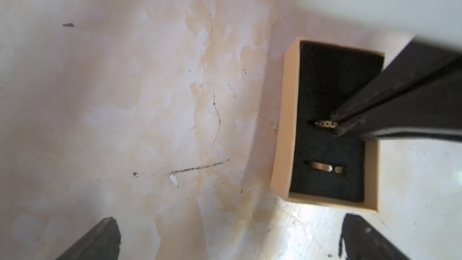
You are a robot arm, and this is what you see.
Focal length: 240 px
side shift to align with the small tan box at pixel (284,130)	Right by 3.1 cm.
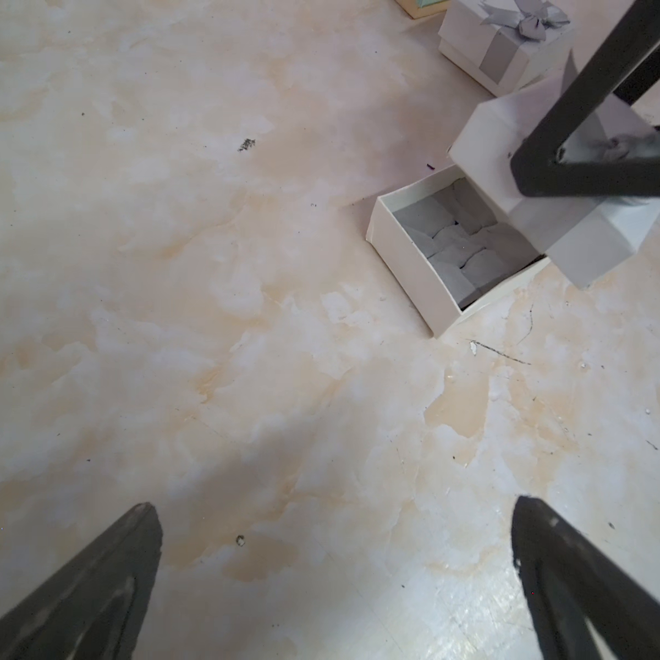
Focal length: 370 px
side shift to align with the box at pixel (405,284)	Right by 4.0 cm.
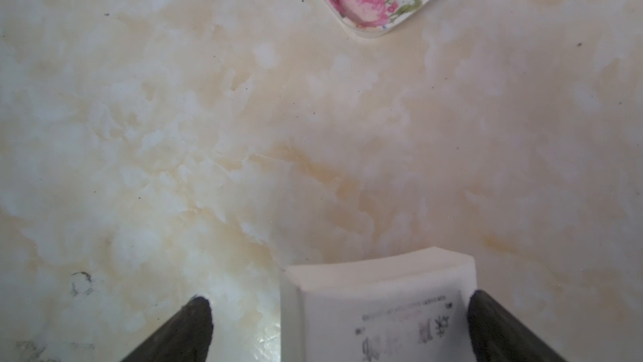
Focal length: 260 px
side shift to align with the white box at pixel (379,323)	Right by 1.2 cm.
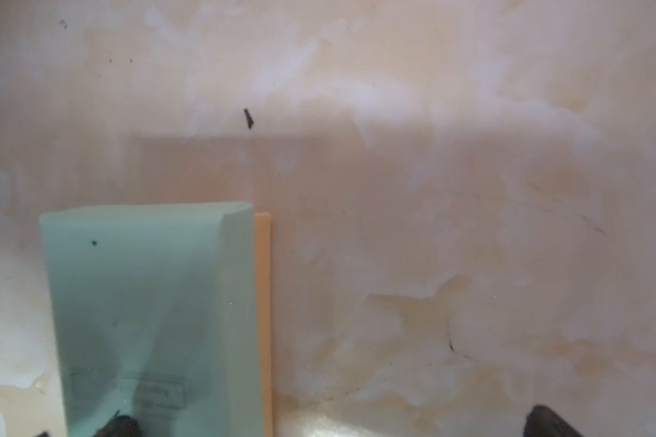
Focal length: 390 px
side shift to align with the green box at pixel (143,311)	Left by 4.4 cm.
